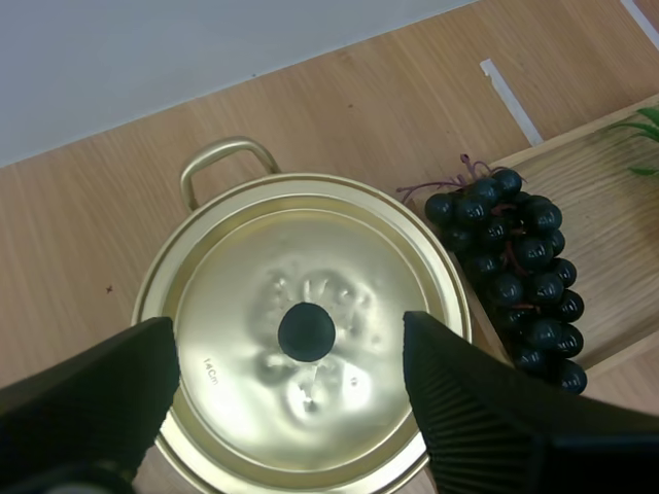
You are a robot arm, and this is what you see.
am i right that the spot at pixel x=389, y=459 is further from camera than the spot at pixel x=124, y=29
No.

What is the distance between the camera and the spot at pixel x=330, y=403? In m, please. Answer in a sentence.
The camera is 0.194 metres from the spot at pixel x=330, y=403.

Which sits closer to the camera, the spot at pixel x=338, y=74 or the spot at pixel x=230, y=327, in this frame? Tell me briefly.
The spot at pixel x=230, y=327, I think.

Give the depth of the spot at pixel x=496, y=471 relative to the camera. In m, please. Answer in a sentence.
It's about 0.064 metres away.

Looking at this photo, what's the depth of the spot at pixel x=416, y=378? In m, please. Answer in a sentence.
The spot at pixel x=416, y=378 sits about 0.107 metres away.

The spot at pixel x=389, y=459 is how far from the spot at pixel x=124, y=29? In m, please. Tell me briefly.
About 0.276 metres apart.

